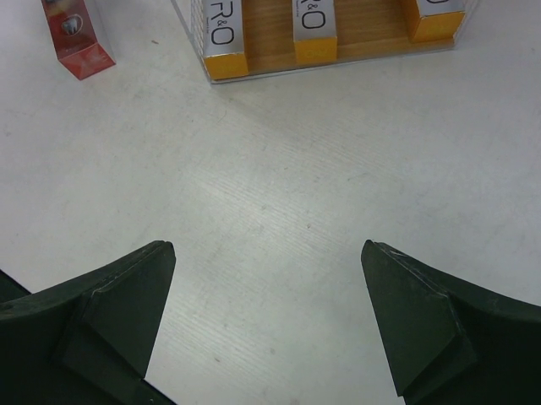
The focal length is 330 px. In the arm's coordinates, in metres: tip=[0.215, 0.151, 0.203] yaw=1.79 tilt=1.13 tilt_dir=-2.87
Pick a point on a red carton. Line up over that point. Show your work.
Red carton: at (79, 40)
Spot straight below the gripper: (288, 270)
Offset right in the picture ≈ -0.257 m
Offset up in the picture ≈ 0.283 m
Picture right, in the arm's axes = (cos(yaw), sin(yaw)) = (cos(1.79), sin(1.79)) = (-0.217, 0.976)
Picture up, in the arm's axes = (-sin(yaw), cos(yaw)) = (-0.976, -0.217)
Move = offset right · picture right + offset up · picture up = -0.257 · (-0.217, 0.976) + 0.283 · (-0.976, -0.217) = (-0.220, -0.312) m
Goal = tip + move = (0.215, 0.151) + (-0.220, -0.312) = (-0.005, -0.161) m
Distance to move = √((-0.220)² + (-0.312)²) = 0.382 m
Lined up before moving (within 0.02 m)? 0.382 ≥ 0.02, so no
